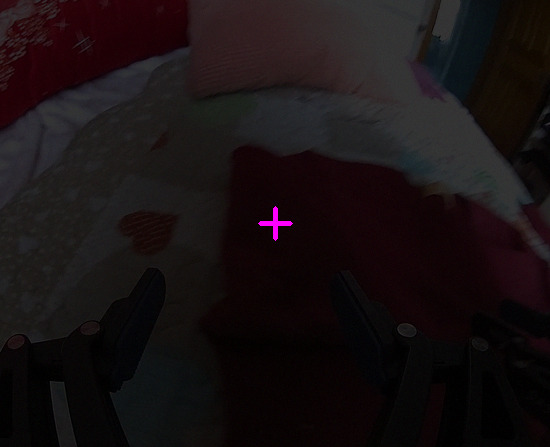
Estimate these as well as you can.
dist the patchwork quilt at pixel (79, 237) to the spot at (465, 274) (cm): 31
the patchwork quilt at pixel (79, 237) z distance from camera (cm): 16
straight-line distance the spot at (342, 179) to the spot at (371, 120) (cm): 19
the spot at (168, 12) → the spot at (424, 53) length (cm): 259
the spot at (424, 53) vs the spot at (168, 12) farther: spot at (424, 53)
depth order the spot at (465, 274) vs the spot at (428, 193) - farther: spot at (428, 193)
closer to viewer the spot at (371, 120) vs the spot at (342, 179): spot at (342, 179)
